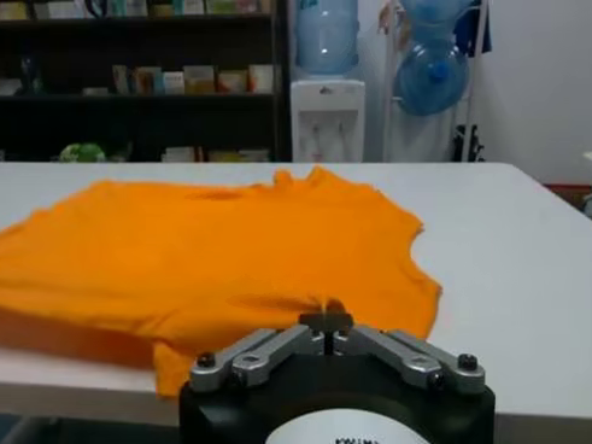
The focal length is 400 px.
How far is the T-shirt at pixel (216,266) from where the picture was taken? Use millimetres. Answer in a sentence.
Relative to the camera, the T-shirt at pixel (216,266) sits at a depth of 420 mm.
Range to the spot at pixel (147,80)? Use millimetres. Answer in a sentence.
The estimated depth of the spot at pixel (147,80) from the camera is 1909 mm.
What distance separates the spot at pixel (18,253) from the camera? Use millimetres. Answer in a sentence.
From the viewpoint of this photo, the spot at pixel (18,253) is 455 mm away.
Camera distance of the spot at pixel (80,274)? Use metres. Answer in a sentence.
The spot at pixel (80,274) sits 0.405 m from the camera.
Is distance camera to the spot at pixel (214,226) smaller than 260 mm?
Nope
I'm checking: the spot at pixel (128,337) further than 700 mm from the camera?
Nope
